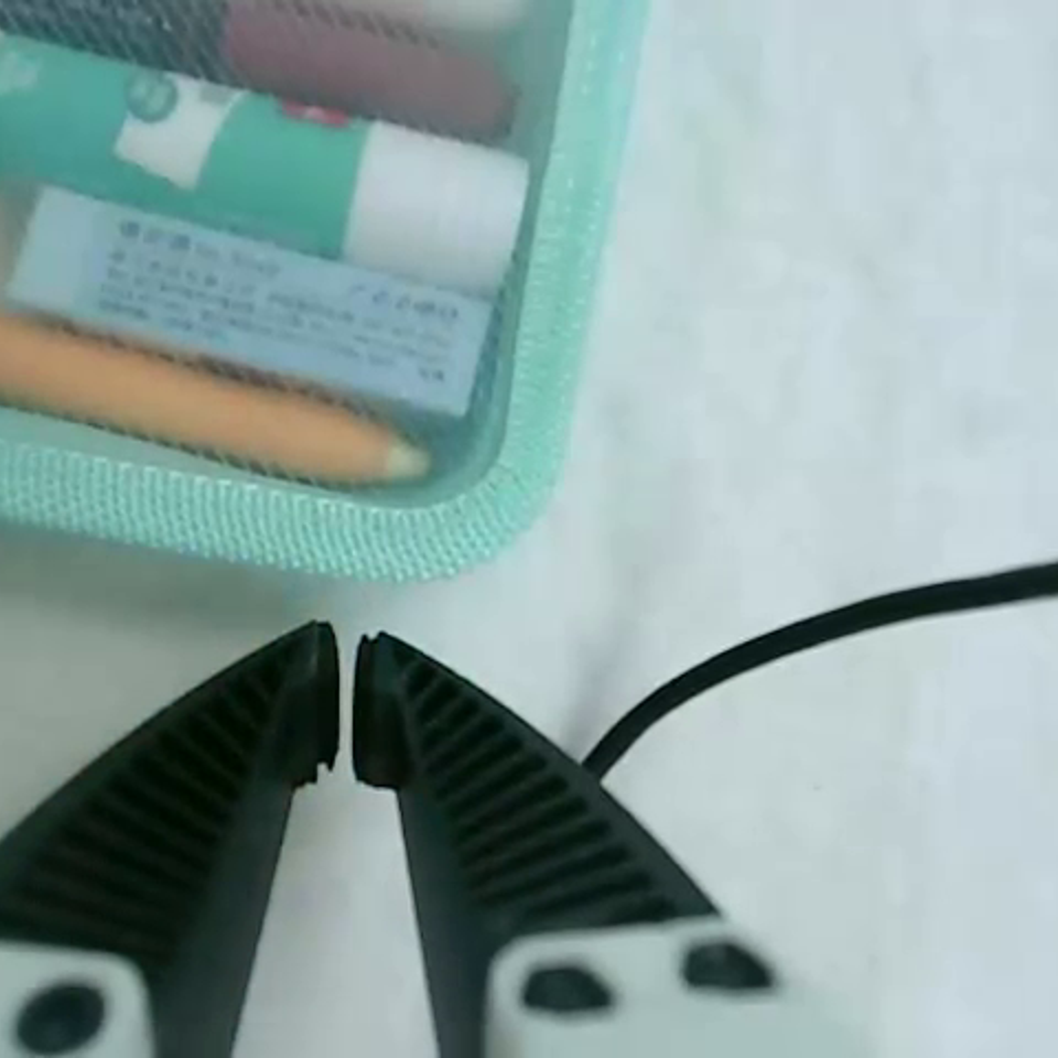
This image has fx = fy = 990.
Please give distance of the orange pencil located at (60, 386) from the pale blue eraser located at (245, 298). 32 mm.
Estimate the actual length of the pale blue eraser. 75 mm.
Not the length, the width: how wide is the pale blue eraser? 21 mm.
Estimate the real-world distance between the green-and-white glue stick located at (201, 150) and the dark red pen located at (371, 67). 37 mm.
